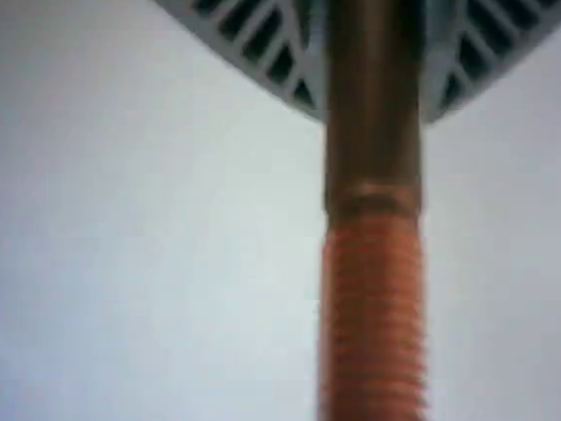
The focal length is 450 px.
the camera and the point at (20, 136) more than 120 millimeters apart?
yep
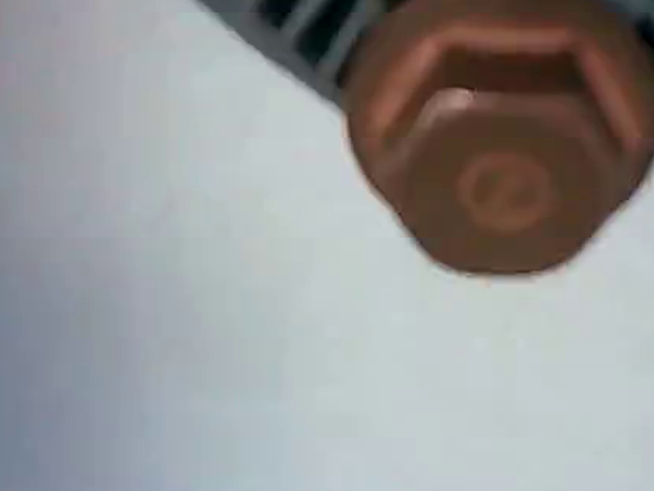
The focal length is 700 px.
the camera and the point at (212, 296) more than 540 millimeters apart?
nope
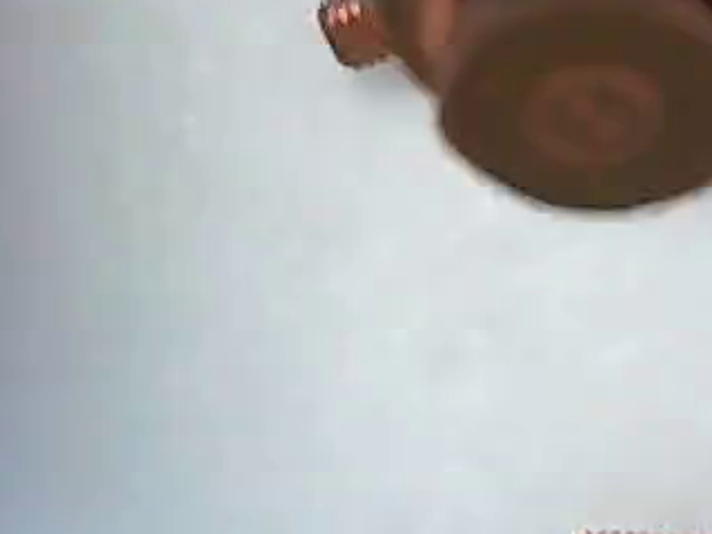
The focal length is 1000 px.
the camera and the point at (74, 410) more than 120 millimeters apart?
yep
